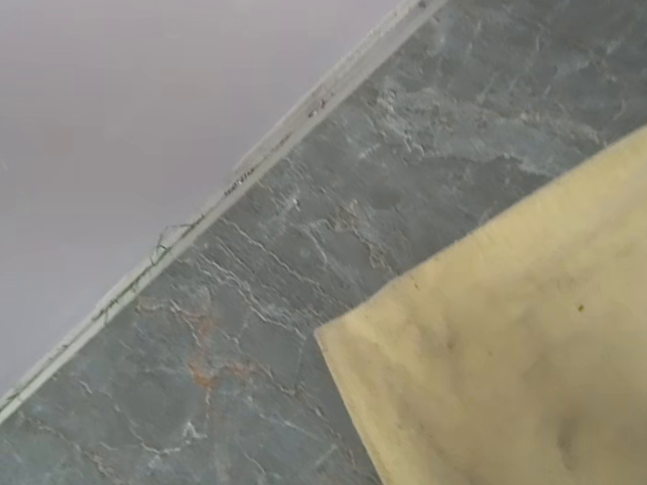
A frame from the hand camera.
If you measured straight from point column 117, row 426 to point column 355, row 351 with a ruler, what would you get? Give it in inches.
Roughly 4.2 in
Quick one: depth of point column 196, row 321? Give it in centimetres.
Roughly 27.2 cm
